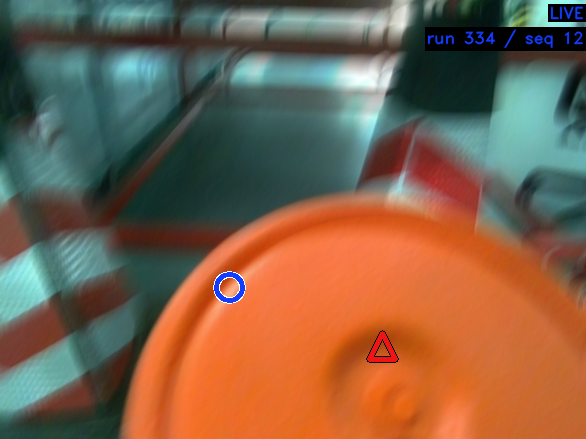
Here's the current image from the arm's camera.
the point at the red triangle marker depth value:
8.1cm
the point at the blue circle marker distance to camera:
8.3cm
